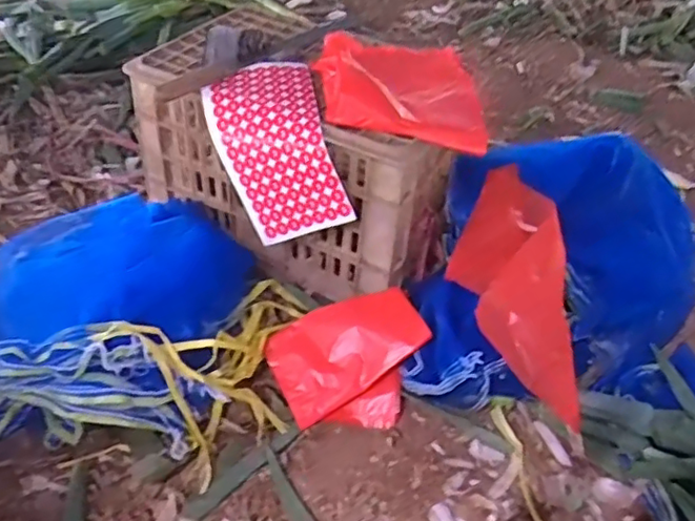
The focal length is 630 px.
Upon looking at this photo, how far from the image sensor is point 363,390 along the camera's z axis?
0.87 meters

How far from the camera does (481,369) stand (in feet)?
2.70

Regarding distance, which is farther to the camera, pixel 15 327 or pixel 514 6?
pixel 514 6

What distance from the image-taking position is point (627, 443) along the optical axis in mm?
832

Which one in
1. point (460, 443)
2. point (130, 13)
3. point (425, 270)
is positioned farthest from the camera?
point (130, 13)

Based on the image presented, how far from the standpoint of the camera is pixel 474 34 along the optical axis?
192.4 centimetres

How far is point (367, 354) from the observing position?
87.8cm

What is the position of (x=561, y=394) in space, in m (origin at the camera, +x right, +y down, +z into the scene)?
(0.289, 0.181, 0.851)

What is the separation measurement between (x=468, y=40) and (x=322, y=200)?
4.061 feet

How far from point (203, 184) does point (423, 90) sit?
0.39m

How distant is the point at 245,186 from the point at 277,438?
0.36m

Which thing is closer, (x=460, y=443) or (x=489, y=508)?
(x=489, y=508)

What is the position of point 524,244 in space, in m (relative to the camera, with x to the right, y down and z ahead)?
(0.253, -0.023, 0.904)

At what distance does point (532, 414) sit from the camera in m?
0.88

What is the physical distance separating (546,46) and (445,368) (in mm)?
1325

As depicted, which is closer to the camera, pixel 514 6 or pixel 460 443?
pixel 460 443

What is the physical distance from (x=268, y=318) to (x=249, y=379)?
97 mm

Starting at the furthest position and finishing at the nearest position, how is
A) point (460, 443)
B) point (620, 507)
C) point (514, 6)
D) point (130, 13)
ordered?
1. point (514, 6)
2. point (130, 13)
3. point (460, 443)
4. point (620, 507)

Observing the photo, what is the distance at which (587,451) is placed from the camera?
2.797 ft

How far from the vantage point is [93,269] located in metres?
0.91

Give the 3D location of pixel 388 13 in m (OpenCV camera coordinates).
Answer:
(0.133, -0.802, 2.043)

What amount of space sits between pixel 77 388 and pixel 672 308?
3.059ft

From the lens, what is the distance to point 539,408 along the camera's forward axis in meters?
0.87
